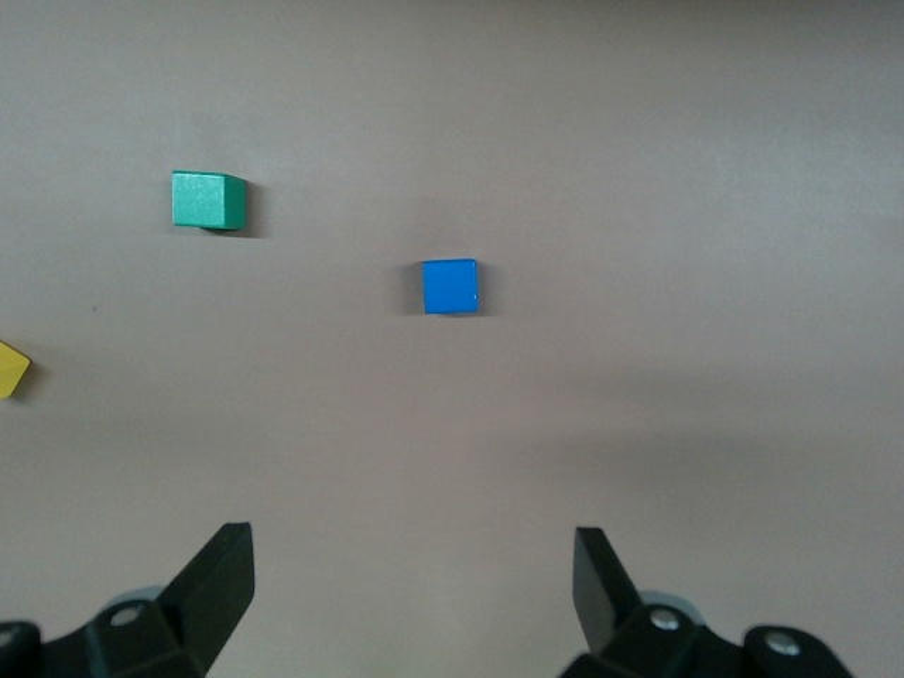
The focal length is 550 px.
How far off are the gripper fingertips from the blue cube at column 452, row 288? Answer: 36.5 centimeters
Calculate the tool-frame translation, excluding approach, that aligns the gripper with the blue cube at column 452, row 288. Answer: 1.2 centimeters to the right / 6.8 centimeters up
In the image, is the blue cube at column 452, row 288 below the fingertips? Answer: no
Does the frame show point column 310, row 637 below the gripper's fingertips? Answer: yes
